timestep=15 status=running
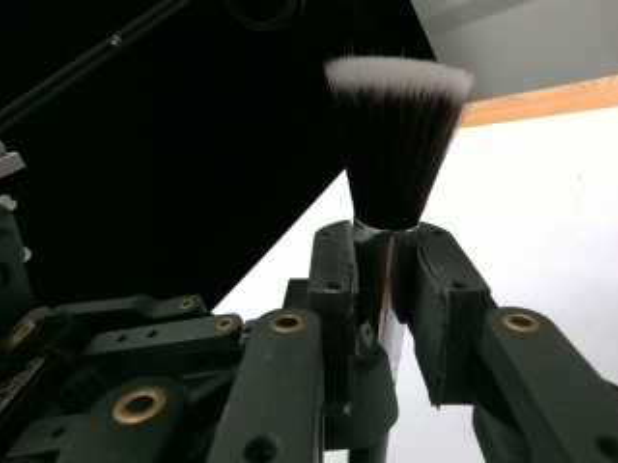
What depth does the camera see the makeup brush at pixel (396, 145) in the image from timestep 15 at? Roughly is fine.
8cm
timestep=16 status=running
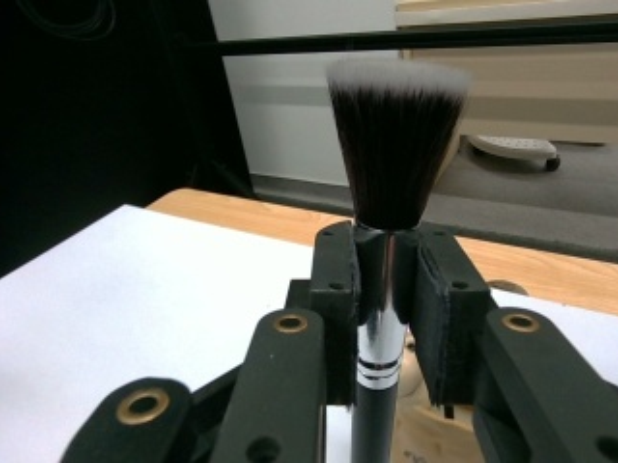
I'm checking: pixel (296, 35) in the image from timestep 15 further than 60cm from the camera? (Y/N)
Y
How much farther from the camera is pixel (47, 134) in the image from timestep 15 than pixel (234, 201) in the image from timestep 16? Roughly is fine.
36cm
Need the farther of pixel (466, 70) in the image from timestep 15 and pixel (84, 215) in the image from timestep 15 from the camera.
pixel (466, 70) in the image from timestep 15
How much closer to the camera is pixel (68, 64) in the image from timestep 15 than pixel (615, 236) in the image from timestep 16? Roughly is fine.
26cm
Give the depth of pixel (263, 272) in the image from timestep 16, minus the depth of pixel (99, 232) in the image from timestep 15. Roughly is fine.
-65cm
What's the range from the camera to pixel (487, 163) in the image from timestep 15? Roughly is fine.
42cm
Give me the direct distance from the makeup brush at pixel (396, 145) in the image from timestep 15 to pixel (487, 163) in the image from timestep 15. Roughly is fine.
39cm
